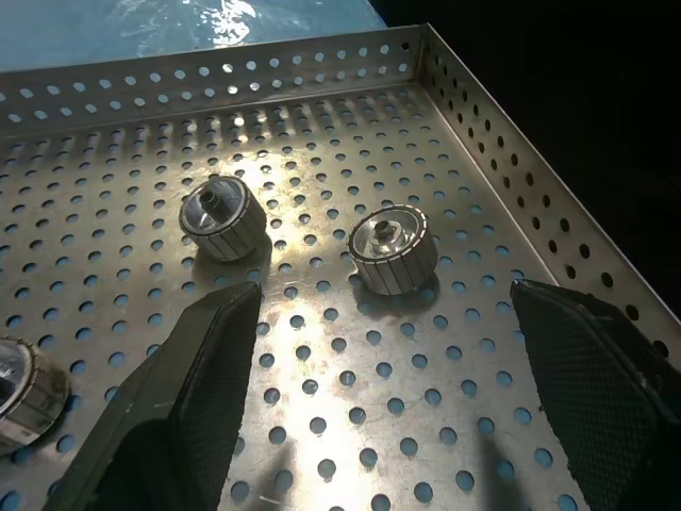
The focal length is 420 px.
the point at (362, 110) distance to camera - 29.1 centimeters.
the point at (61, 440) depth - 15.6 centimeters.
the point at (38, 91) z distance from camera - 27.6 centimeters.
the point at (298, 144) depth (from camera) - 26.8 centimeters.
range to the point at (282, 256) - 20.9 centimeters.
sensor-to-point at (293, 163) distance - 25.7 centimeters.
